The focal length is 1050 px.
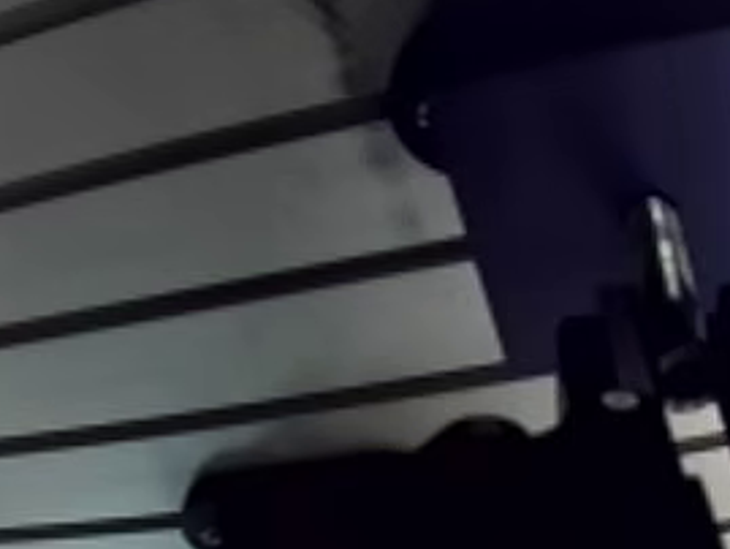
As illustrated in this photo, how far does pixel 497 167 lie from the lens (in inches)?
7.73

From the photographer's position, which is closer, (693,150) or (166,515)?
(693,150)

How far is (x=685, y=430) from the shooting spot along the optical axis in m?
0.335

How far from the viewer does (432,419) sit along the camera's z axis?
0.344 m

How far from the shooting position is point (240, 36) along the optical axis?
262mm

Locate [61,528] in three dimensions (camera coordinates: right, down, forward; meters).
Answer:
(-0.127, 0.104, 0.409)

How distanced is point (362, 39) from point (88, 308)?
5.11 inches

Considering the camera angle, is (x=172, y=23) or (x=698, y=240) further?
(x=172, y=23)

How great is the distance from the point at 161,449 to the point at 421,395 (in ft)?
0.324

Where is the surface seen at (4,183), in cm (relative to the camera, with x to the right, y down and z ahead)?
(-10.8, -2.6, 29.6)

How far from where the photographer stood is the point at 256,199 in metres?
0.293

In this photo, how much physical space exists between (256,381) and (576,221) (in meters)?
0.162

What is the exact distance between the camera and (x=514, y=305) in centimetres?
21.7

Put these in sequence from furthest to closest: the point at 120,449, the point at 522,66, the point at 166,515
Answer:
the point at 166,515
the point at 120,449
the point at 522,66

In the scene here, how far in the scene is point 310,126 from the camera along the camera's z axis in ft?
0.924

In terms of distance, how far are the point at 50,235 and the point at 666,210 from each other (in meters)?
0.192

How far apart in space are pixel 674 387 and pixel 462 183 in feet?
0.188

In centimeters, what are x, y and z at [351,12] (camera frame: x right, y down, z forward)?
(-0.4, -6.5, 25.5)

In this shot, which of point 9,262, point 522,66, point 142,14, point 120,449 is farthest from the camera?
point 120,449

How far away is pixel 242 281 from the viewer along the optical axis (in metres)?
0.321

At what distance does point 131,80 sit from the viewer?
272mm

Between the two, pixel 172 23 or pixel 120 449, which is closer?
pixel 172 23

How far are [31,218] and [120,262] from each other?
3.1 centimetres
